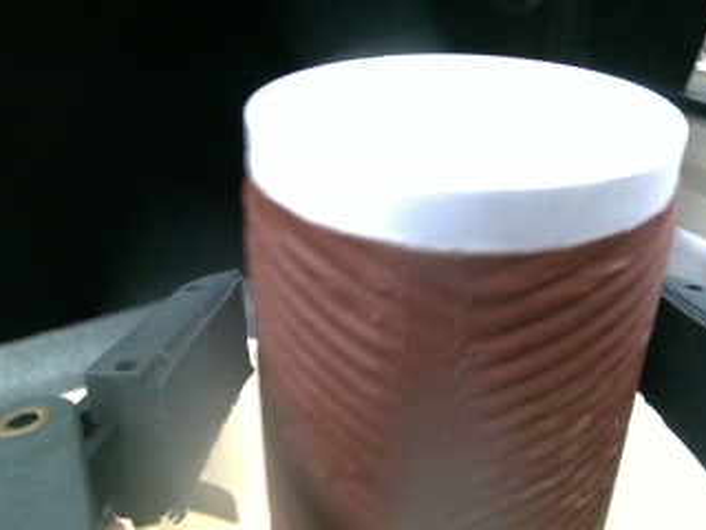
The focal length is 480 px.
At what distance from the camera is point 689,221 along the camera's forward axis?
1.517 metres

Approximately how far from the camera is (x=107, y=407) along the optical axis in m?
0.068

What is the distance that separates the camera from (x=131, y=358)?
0.070 meters

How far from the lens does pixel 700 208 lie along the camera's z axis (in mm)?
1469

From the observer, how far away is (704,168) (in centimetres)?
142.5

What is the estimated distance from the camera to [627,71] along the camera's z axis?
3.642 ft
